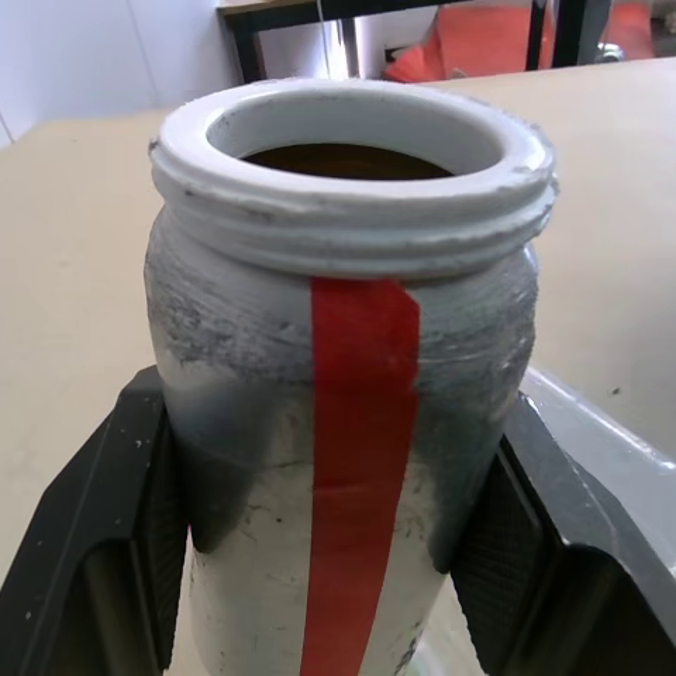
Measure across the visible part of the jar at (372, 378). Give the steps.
Real span ≈ 4.0 cm
Endpoints: (162, 378), (520, 378)
Span in pixels = 520 − 162 = 358 px
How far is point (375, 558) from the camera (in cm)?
6.8
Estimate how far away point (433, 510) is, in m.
0.065
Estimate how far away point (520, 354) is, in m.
0.060
